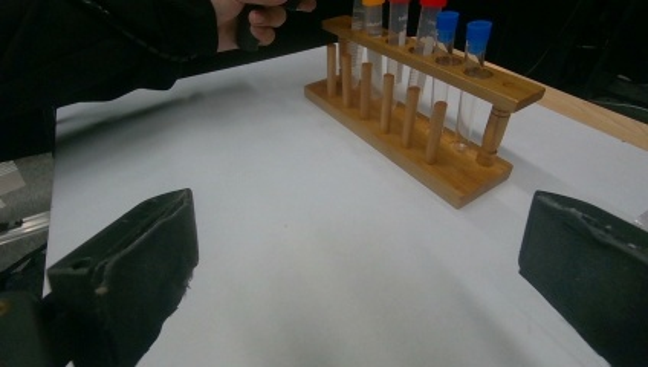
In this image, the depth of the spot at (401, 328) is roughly 7.7 in.
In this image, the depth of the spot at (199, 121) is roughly 15.1 in.
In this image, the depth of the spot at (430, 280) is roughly 8.6 in.
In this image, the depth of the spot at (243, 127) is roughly 14.6 in.
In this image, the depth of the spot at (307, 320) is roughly 7.9 in.
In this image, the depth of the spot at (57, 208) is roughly 11.2 in.
